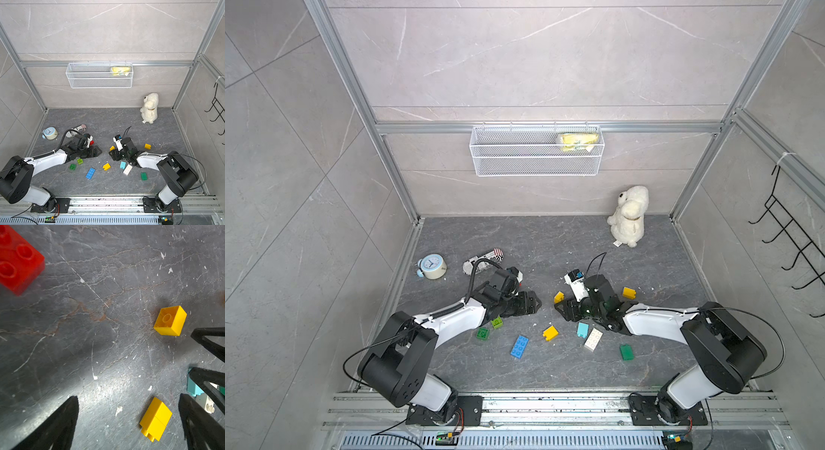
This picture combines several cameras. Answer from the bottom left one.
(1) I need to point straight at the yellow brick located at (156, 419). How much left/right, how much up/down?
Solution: right 3.5 centimeters, then down 8.0 centimeters
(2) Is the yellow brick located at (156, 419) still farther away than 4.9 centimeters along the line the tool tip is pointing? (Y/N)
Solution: N
